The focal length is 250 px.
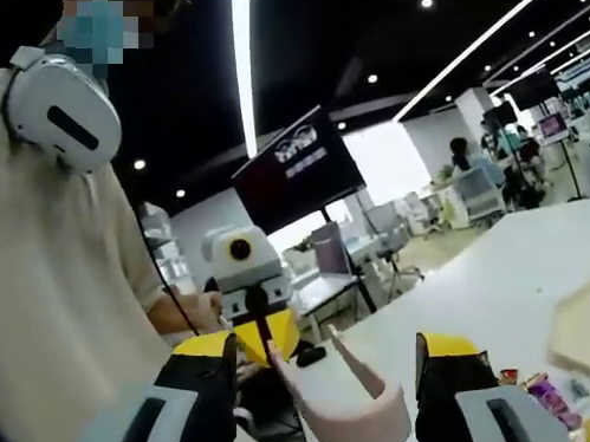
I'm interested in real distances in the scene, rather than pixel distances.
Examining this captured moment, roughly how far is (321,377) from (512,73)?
7.273m

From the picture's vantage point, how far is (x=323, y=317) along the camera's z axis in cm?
292.2

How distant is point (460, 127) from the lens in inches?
196.49

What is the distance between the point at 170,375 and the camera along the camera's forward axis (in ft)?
0.232

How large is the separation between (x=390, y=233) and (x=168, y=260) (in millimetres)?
2558

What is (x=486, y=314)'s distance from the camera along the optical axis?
421 millimetres

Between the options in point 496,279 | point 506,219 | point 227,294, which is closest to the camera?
point 227,294

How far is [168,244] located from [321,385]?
336.1 cm

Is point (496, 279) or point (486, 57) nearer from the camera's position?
point (496, 279)

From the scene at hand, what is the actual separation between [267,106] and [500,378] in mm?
3721

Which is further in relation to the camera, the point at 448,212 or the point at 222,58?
the point at 448,212

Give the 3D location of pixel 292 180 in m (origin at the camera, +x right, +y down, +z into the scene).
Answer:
(-0.011, -0.168, 1.025)

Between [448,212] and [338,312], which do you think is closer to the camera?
[338,312]

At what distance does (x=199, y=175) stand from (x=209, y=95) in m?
1.686

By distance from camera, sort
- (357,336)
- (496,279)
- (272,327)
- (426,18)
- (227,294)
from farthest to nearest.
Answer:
(426,18)
(357,336)
(496,279)
(227,294)
(272,327)

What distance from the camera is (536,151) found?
252.8 cm

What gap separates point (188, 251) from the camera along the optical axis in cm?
450.4

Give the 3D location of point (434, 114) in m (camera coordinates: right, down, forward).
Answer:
(3.370, -2.677, 5.072)

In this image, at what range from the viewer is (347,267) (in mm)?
967

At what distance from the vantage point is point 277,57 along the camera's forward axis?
7.891ft

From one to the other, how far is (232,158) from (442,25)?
152.24 inches

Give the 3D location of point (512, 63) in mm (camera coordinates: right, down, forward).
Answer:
(4648, -3571, 3064)

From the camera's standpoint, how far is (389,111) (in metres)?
4.873
